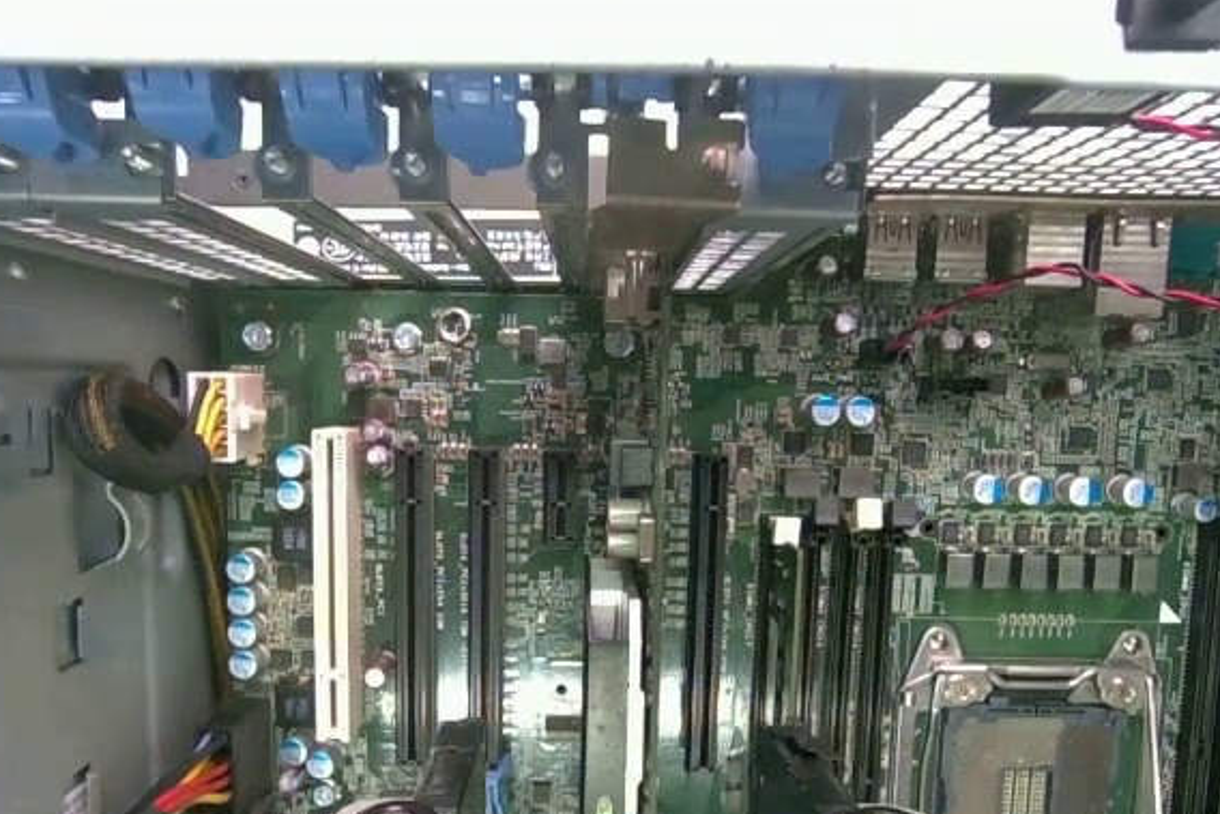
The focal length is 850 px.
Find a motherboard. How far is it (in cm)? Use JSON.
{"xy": [800, 585], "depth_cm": 23.7}
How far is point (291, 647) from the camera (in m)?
0.242
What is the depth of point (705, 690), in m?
0.240
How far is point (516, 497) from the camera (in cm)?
23.8
